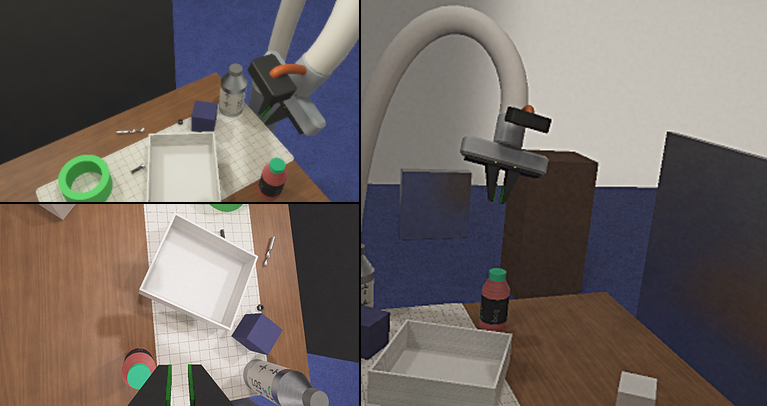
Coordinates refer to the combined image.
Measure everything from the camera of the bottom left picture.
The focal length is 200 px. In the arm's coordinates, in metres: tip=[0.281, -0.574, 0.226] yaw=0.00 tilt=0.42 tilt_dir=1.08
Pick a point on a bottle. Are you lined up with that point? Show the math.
Bottle: pixel (137, 367)
Spot straight below the gripper: (152, 337)
Error right in the image ≈ -0.025 m
Error up in the image ≈ -0.029 m
Image right, in the arm's axes = (cos(yaw), sin(yaw)) = (cos(0.00), sin(0.00)) = (1.000, 0.000)
Image up, in the arm's axes = (-sin(yaw), cos(yaw)) = (0.000, 1.000)
Move = error right × image right + error up × image up = -0.025 × (1.000, 0.000) + (-0.029) × (0.000, 1.000) = (-0.025, -0.029) m
Target = tip + move = (0.281, -0.574) + (-0.025, -0.029) = (0.256, -0.603) m
Length of the move = √((-0.025)² + (-0.029)²) = 0.038 m
Lined up (within 0.02 m)? 0.038 ≥ 0.02, so no
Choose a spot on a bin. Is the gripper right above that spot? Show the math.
Bin: pixel (199, 273)
Spot straight below the gripper: (152, 337)
Error right in the image ≈ 0.093 m
Error up in the image ≈ 0.124 m
Image right, in the arm's axes = (cos(yaw), sin(yaw)) = (cos(0.00), sin(0.00)) = (1.000, 0.000)
Image up, in the arm's axes = (-sin(yaw), cos(yaw)) = (0.000, 1.000)
Move = error right × image right + error up × image up = 0.093 × (1.000, 0.000) + 0.124 × (0.000, 1.000) = (0.093, 0.124) m
Target = tip + move = (0.281, -0.574) + (0.093, 0.124) = (0.374, -0.450) m
Length of the move = √(0.093² + 0.124²) = 0.155 m
Lined up (within 0.02 m)? 0.155 ≥ 0.02, so no
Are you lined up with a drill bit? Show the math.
Drill bit: pixel (269, 250)
Spot straight below the gripper: (152, 337)
Error right in the image ≈ 0.251 m
Error up in the image ≈ 0.181 m
Image right, in the arm's axes = (cos(yaw), sin(yaw)) = (cos(0.00), sin(0.00)) = (1.000, 0.000)
Image up, in the arm's axes = (-sin(yaw), cos(yaw)) = (0.000, 1.000)
Move = error right × image right + error up × image up = 0.251 × (1.000, 0.000) + 0.181 × (0.000, 1.000) = (0.251, 0.181) m
Target = tip + move = (0.281, -0.574) + (0.251, 0.181) = (0.532, -0.393) m
Length of the move = √(0.251² + 0.181²) = 0.309 m
Lined up (within 0.02 m)? 0.309 ≥ 0.02, so no
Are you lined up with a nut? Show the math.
Nut: pixel (262, 307)
Spot straight below the gripper: (152, 337)
Error right in the image ≈ 0.230 m
Error up in the image ≈ 0.058 m
Image right, in the arm's axes = (cos(yaw), sin(yaw)) = (cos(0.00), sin(0.00)) = (1.000, 0.000)
Image up, in the arm's axes = (-sin(yaw), cos(yaw)) = (0.000, 1.000)
Move = error right × image right + error up × image up = 0.230 × (1.000, 0.000) + 0.058 × (0.000, 1.000) = (0.230, 0.058) m
Target = tip + move = (0.281, -0.574) + (0.230, 0.058) = (0.511, -0.516) m
Length of the move = √(0.230² + 0.058²) = 0.237 m
Lined up (within 0.02 m)? 0.237 ≥ 0.02, so no
